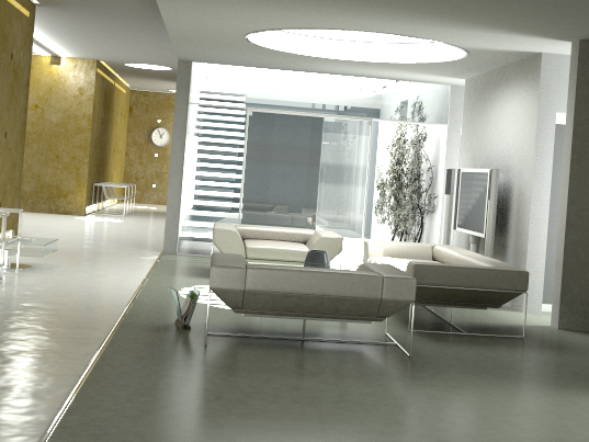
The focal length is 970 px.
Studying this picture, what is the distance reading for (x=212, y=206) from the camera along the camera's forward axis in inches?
539

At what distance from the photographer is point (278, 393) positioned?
5.63 metres

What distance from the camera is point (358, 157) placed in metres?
13.8

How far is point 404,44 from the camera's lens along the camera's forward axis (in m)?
11.7

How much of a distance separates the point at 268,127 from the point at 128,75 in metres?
10.9

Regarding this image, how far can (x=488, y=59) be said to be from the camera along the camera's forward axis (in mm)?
10826

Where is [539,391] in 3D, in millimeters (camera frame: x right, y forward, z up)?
(1555, 6195, -1078)

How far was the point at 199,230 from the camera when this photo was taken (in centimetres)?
1370

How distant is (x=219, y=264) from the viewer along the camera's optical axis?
22.6ft

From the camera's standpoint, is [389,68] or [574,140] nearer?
[574,140]

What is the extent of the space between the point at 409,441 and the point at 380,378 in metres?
1.43

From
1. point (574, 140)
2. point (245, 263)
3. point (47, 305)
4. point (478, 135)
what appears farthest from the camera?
point (478, 135)

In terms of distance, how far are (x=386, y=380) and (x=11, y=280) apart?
483 cm

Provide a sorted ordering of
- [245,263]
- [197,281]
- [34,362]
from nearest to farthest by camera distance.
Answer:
[34,362] → [245,263] → [197,281]

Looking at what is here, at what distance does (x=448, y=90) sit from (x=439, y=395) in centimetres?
862

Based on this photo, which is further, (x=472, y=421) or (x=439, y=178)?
(x=439, y=178)

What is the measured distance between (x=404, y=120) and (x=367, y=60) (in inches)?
85.6

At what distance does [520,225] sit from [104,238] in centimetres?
740

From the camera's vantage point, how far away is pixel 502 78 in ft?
37.0

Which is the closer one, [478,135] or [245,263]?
[245,263]

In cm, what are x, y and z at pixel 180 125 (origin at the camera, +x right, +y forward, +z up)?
(-159, 1360, 134)

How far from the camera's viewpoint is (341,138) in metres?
13.7

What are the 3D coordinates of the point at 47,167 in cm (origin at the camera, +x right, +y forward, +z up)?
(-515, 2051, 113)
